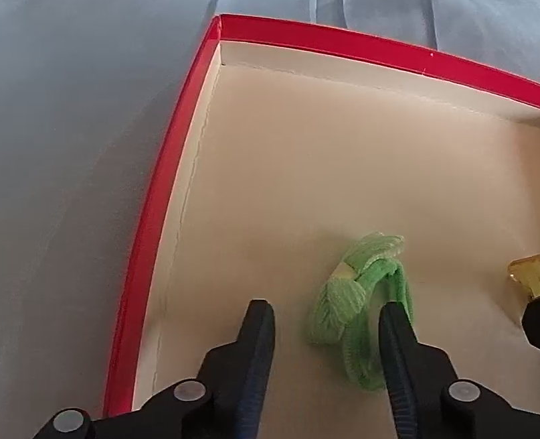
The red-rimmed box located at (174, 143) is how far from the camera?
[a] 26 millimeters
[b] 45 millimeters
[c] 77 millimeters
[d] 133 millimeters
d
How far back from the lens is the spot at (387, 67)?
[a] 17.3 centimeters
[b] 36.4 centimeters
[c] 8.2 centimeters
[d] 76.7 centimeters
a
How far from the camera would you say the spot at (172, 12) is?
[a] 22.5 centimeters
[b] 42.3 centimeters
a
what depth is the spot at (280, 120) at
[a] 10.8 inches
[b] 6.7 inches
b
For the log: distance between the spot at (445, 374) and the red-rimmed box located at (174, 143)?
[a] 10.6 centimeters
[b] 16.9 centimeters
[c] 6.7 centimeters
a
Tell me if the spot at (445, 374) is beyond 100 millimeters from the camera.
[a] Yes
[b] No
b
